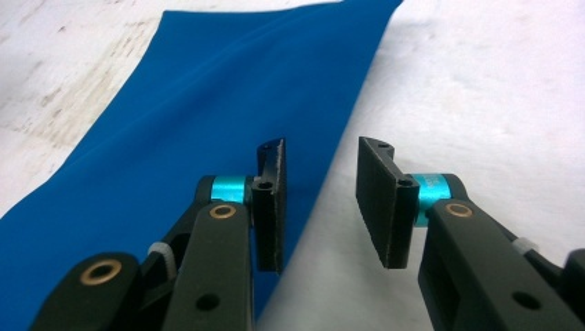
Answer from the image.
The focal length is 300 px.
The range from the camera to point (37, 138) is 231 millimetres.
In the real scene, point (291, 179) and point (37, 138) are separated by 224 millimetres, point to point.
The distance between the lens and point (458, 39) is 135 millimetres.
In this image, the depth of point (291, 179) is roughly 127 millimetres.
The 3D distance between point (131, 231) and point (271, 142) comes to 92 millimetres.
